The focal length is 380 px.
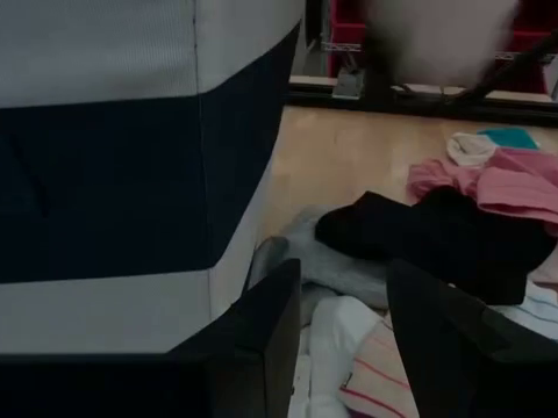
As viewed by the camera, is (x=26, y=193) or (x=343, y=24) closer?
(x=26, y=193)

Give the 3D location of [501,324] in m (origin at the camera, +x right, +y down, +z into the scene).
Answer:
(0.040, 0.021, 0.064)

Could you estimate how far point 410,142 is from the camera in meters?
0.56

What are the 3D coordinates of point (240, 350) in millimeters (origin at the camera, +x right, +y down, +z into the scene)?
(-6, 22, 59)

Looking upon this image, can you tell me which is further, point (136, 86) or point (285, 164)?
point (285, 164)

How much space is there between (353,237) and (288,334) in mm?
241

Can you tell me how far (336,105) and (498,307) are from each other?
18.83 inches

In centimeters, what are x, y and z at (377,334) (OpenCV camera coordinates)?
(6.8, 8.7, 25.3)

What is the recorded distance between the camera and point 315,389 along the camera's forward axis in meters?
0.24

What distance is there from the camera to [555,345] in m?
0.06

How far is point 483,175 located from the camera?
0.41m

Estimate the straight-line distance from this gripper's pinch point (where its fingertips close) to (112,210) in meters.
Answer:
0.07

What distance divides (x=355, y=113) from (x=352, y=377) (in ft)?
1.69

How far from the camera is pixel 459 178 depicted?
424mm

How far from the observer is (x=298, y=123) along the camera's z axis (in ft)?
2.05

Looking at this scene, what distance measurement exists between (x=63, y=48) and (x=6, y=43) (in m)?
0.01

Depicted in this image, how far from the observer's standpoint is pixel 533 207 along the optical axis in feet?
1.14

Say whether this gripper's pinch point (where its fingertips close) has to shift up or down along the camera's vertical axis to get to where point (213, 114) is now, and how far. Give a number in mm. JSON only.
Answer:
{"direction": "up", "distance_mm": 47}

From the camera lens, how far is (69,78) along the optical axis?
0.298 feet

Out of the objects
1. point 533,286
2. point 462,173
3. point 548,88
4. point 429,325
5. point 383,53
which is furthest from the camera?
point 548,88

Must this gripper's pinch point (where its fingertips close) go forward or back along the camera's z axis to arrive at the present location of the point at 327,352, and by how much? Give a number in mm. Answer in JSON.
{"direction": "forward", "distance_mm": 146}

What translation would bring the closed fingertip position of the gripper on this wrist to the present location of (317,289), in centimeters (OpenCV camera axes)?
(1.3, 4.7, 20.2)

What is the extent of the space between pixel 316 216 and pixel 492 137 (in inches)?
13.44

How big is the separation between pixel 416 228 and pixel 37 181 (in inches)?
11.69

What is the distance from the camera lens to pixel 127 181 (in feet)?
0.36

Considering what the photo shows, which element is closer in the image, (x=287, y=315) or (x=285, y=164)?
(x=287, y=315)

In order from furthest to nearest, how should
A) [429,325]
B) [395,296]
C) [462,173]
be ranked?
[462,173]
[395,296]
[429,325]
